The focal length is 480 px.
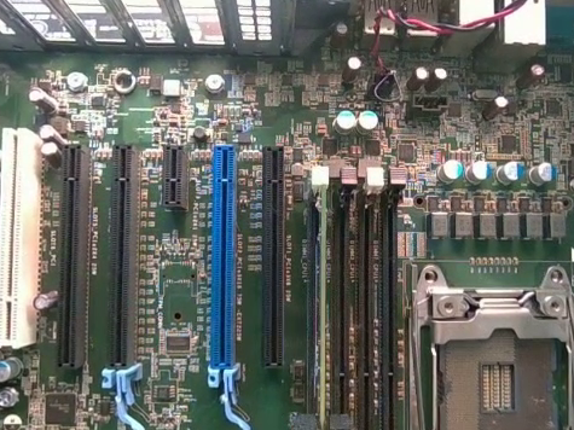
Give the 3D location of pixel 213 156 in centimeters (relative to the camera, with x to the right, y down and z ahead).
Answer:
(-3.0, -2.4, 19.9)

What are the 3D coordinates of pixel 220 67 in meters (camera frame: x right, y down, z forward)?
(-0.029, -0.065, 0.213)

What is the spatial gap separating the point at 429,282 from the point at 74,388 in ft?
0.513

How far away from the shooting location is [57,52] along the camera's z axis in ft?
0.696

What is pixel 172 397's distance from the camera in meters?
0.195

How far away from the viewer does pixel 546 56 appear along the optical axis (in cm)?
21.8

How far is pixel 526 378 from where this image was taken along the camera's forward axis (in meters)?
0.197

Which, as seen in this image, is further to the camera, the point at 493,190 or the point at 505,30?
the point at 493,190

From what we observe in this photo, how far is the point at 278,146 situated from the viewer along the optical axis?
0.659 ft

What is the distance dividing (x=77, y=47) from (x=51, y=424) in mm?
159

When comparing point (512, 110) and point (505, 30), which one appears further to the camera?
point (512, 110)

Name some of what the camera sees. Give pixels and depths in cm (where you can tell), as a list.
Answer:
- open processor socket [499,372]: 19.8 cm
- ram [323,312]
- motherboard [180,129]: 20.9 cm

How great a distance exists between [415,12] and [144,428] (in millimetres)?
207

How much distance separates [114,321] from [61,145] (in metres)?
0.077

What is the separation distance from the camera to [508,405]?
0.196 meters

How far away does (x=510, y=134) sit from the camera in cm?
21.3

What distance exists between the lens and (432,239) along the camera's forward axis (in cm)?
20.6

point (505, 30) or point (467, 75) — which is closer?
point (505, 30)
